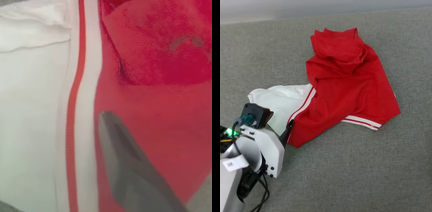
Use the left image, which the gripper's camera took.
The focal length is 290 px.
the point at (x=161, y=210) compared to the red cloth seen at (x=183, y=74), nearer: the point at (x=161, y=210)
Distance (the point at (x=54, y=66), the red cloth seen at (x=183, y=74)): 6.4 centimetres
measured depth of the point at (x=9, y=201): 12.3 centimetres
